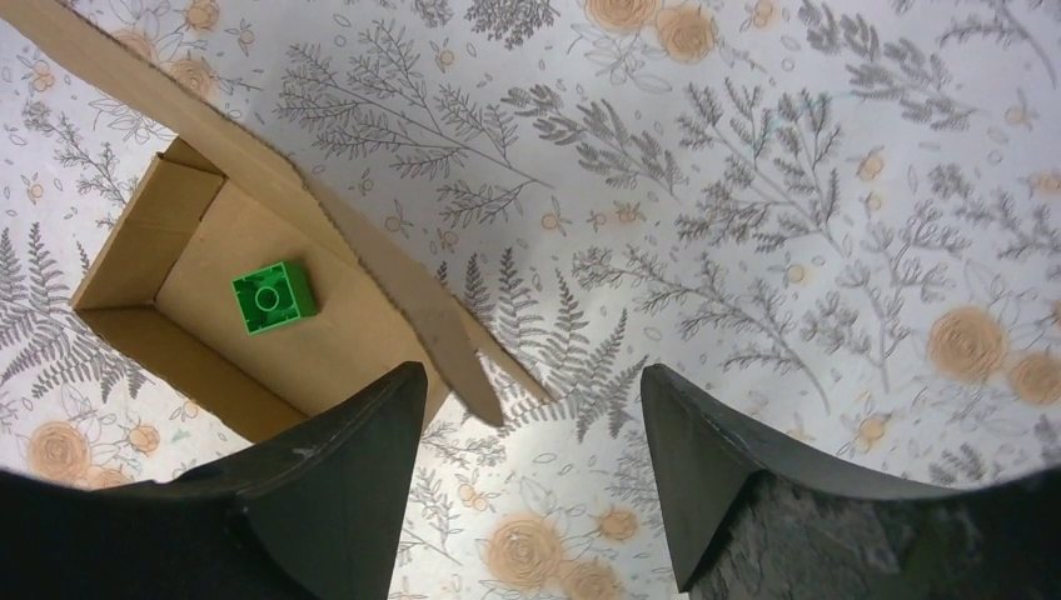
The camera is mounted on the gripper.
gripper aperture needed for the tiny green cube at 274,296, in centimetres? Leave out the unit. 3.8
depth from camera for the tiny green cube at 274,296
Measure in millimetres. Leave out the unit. 304
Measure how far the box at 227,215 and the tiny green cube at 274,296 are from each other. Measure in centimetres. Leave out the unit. 5.7
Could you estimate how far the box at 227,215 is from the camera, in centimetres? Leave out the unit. 31.1
